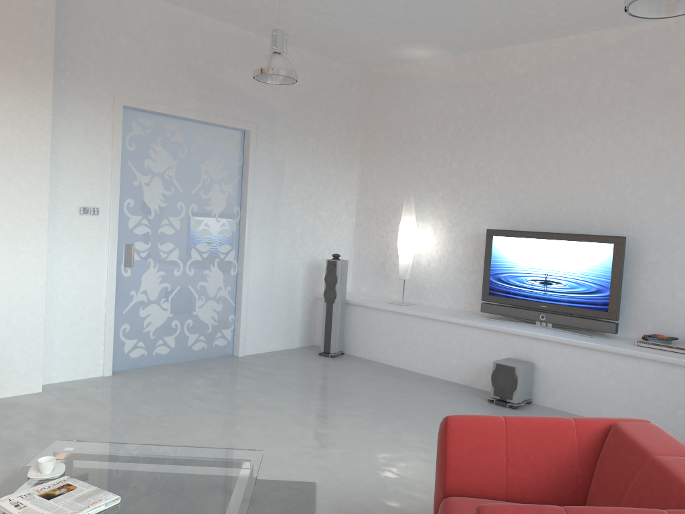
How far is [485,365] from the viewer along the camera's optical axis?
5.77 meters

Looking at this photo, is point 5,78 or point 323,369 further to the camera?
point 323,369

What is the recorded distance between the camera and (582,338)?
17.2 ft

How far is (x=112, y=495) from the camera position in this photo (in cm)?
249

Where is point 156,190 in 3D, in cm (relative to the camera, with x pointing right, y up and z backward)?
(-181, 65, -577)

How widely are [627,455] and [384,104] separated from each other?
5.76 m

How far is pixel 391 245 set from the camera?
7.33m

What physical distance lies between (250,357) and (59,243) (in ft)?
7.82

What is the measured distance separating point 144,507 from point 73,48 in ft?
13.3

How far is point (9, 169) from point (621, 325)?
17.6 feet

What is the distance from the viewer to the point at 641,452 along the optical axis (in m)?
2.29

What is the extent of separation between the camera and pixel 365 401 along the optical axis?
16.9 ft

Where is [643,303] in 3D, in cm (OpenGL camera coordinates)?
(271, -42, -535)

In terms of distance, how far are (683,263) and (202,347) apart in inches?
184

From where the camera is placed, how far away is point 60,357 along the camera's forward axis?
5.14m

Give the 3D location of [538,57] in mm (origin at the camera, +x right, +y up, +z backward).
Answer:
(1991, 2032, -6035)

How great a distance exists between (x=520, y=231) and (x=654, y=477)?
3.97m

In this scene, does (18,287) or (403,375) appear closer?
(18,287)

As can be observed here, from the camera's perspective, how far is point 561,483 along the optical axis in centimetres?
255

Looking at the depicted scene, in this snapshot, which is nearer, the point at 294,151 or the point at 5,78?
the point at 5,78

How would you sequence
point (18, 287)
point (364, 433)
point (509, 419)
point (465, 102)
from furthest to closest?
point (465, 102) → point (18, 287) → point (364, 433) → point (509, 419)

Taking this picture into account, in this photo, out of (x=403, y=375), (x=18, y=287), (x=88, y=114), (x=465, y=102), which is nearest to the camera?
(x=18, y=287)

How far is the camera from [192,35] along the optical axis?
5.81m
